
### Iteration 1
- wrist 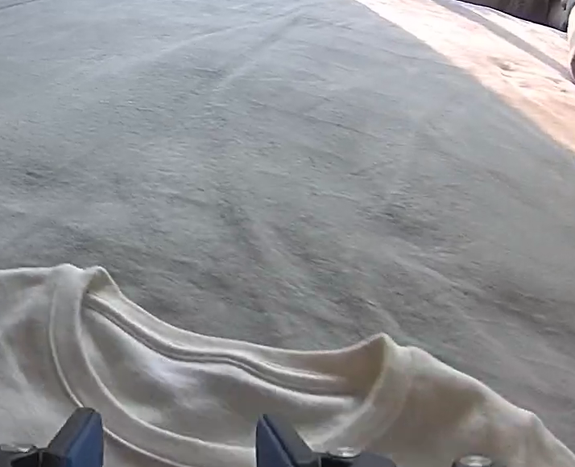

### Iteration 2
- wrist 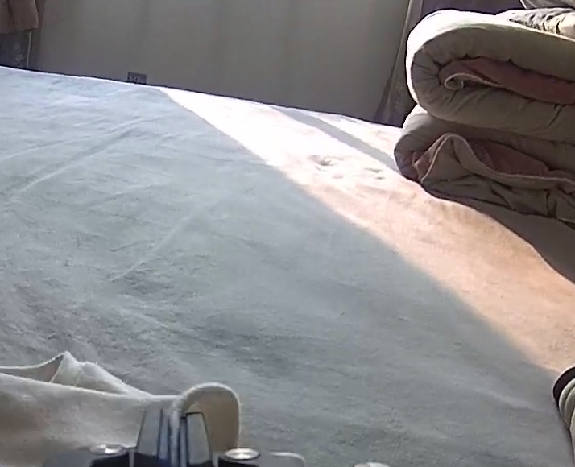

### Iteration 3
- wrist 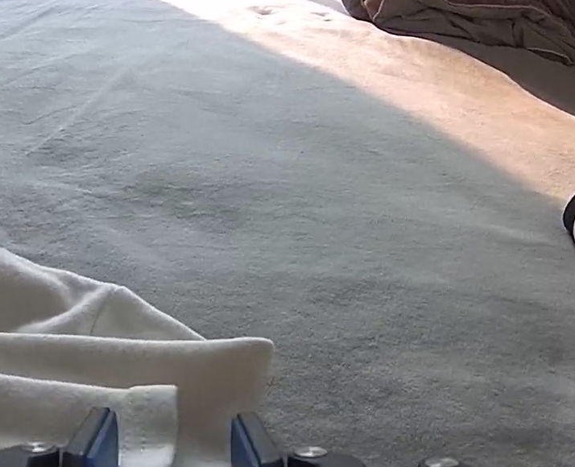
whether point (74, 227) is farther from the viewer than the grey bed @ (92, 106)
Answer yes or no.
no
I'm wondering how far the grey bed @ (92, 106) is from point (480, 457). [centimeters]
36.3 cm
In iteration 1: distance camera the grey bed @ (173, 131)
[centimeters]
43.9 cm
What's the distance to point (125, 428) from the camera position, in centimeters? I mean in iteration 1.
20.8 cm
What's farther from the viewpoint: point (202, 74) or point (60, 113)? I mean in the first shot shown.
point (202, 74)
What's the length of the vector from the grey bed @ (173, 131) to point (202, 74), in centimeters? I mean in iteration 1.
13.3 cm
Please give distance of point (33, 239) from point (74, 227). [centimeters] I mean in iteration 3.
2.1 cm
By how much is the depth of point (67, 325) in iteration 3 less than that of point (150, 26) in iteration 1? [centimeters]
48.0 cm
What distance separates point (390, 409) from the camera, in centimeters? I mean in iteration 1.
23.0 cm
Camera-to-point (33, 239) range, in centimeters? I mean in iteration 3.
26.8 cm
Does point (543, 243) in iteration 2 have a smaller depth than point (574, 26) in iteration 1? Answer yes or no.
yes
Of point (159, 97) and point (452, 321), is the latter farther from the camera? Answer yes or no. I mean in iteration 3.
no
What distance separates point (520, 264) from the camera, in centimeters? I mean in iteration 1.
36.4 cm
